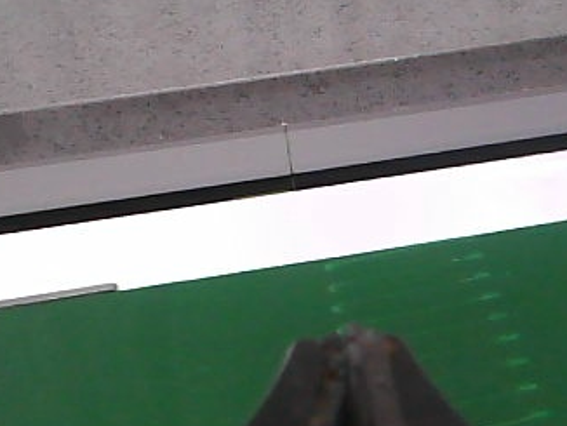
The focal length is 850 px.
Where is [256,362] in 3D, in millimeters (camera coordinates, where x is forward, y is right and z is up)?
(395, -12, -69)

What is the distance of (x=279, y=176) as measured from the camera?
624mm

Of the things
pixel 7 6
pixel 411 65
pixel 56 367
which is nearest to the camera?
pixel 56 367

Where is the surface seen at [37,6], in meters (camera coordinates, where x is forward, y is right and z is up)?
(0.717, -0.202, 0.170)

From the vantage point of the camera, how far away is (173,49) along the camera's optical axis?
61.7 centimetres

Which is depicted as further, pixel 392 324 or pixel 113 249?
pixel 113 249

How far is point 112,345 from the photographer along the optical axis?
0.418 meters

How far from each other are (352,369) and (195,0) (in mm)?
616

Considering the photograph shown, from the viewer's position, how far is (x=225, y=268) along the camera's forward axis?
1.832 ft

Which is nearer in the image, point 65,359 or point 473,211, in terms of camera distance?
point 65,359

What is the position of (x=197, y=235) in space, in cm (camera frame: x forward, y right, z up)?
(59.2, -5.9, -1.5)

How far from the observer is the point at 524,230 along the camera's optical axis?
0.442m

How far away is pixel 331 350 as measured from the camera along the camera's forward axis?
0.108 metres

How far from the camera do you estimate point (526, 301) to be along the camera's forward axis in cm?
40.0

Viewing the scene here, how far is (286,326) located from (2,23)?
0.415 meters

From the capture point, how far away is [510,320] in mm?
391

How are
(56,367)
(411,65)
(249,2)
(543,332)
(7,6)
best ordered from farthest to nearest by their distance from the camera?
(7,6), (249,2), (411,65), (56,367), (543,332)

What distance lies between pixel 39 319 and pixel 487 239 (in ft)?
0.761

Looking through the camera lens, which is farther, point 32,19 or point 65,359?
point 32,19

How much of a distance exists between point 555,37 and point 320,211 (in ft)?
0.648

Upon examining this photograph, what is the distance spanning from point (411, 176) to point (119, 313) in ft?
0.858

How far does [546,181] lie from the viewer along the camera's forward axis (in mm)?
586

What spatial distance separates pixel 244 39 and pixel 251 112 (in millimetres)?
66
